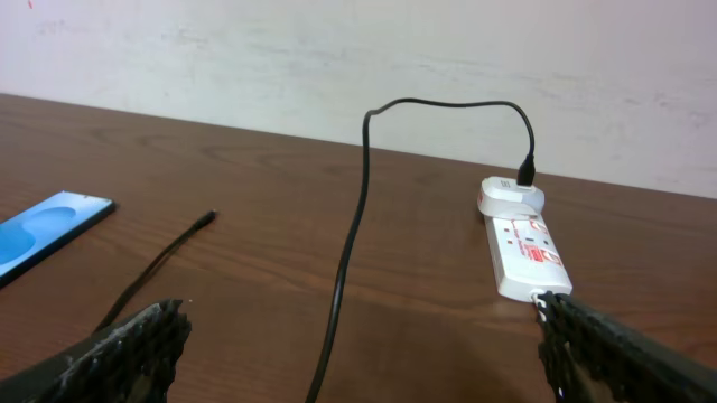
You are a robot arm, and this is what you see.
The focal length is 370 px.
**Question:** Which side of the white adapter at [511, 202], right or left as the camera sees it, would you poke so that it slides closer to the phone?
**Answer:** right

**Question:** Which side of the white adapter needs a block so the phone can't slide sideways into it, left or right, from the camera's view?
**Answer:** left

